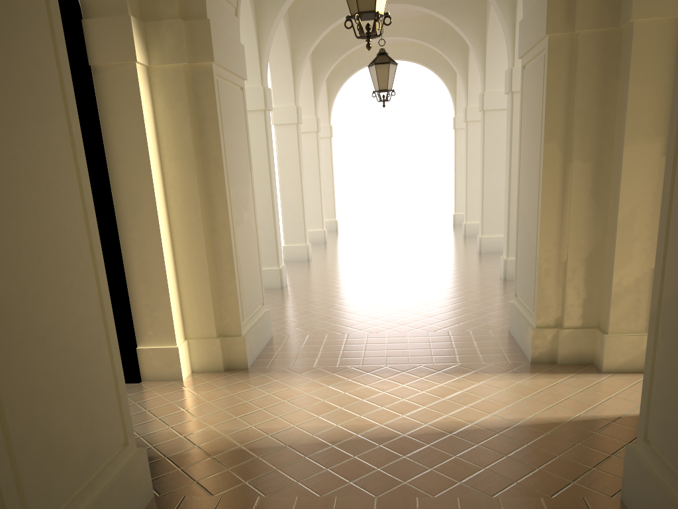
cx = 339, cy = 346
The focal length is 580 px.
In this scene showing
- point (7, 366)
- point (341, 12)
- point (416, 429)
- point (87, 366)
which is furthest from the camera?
point (341, 12)

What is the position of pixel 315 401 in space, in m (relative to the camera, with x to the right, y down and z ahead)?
(-0.25, 0.59, 6.22)

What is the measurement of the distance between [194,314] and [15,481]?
4.29 m

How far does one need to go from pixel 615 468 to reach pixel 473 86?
1611cm

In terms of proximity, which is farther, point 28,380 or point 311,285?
point 311,285

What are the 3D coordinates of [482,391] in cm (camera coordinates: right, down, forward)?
(154, 48, 624)

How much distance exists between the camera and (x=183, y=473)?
16.0ft

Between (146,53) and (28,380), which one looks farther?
(146,53)

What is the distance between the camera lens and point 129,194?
6541mm

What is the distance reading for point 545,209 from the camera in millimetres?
6531

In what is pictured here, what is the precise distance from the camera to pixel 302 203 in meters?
15.7

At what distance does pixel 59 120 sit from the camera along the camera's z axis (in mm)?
3492

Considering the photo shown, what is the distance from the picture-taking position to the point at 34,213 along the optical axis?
3236 millimetres

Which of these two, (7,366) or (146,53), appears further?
(146,53)

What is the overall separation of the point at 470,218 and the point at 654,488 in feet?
53.9

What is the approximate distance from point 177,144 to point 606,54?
184 inches

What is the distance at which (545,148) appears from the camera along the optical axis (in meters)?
6.34

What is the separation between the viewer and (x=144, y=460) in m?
4.41

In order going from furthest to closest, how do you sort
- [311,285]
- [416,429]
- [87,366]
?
[311,285], [416,429], [87,366]

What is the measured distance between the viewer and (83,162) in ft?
12.3

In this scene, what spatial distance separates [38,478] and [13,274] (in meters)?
1.12

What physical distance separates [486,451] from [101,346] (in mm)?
3172

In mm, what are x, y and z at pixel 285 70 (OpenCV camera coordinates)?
(-1343, -6958, 14606)
